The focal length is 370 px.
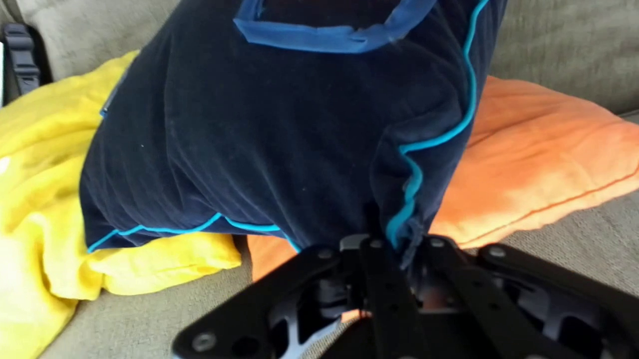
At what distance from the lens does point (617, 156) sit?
32.8 centimetres

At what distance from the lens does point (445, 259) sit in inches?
4.65

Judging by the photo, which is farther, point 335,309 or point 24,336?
point 24,336

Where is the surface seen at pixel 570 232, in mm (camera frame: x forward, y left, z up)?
(445, -301, -61)

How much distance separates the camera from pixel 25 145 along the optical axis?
0.466 meters

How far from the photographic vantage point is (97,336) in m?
0.452

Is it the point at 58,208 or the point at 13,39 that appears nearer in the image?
the point at 58,208

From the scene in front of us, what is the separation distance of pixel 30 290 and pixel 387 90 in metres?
0.485

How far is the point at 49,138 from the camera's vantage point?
1.533ft

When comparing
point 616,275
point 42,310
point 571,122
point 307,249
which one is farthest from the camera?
point 42,310

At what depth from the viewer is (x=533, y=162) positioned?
34.2cm

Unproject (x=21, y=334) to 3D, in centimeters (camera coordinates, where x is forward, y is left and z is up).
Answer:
(45.1, 36.9, -18.7)

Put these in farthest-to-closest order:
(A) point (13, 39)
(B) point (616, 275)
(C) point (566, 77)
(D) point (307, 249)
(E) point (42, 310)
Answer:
1. (C) point (566, 77)
2. (A) point (13, 39)
3. (E) point (42, 310)
4. (B) point (616, 275)
5. (D) point (307, 249)

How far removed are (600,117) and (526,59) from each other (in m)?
0.293

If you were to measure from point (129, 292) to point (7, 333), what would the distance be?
5.93 inches

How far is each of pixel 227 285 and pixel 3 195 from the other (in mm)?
269

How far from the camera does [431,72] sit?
0.502 ft

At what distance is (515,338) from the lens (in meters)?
0.076

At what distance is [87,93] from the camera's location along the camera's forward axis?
1.563 feet

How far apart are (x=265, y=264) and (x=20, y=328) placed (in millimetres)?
336

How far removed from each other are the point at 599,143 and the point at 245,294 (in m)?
0.367

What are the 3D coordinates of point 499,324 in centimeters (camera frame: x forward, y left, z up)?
(8.1, -3.9, -3.2)

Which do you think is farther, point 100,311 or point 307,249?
point 100,311
